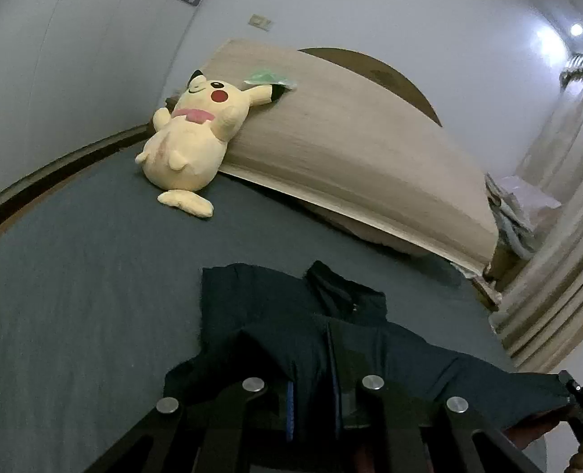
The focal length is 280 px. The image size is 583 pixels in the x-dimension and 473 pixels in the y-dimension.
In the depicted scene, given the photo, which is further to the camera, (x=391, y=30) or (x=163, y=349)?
(x=391, y=30)

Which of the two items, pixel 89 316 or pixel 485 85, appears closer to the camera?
pixel 89 316

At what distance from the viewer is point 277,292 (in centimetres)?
46.7

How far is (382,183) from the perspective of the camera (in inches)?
30.19

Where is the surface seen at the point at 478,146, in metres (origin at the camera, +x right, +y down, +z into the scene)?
(1.338, -0.691, 1.606)

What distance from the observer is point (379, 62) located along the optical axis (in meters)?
1.463

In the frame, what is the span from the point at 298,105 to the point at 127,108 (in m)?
1.488

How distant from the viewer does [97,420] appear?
18.0 cm

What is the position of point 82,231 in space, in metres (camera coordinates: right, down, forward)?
(-0.361, -0.017, 0.377)

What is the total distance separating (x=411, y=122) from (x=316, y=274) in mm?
667

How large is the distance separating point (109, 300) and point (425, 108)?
75.09 inches

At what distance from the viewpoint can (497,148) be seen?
1560 millimetres

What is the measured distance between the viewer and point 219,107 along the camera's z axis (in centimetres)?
59.2

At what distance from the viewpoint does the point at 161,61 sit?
154.7 centimetres

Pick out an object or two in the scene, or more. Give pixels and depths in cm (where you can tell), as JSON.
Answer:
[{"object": "pale wooden board", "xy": [352, 144], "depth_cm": 76.3}, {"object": "yellow plush toy", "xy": [190, 140], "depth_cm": 54.7}, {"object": "dark navy jacket", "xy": [289, 306]}, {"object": "grey bed cover", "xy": [82, 311], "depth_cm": 27.2}]

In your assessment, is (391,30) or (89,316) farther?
(391,30)

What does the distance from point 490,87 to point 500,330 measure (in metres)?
1.641

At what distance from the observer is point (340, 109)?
78.6 centimetres
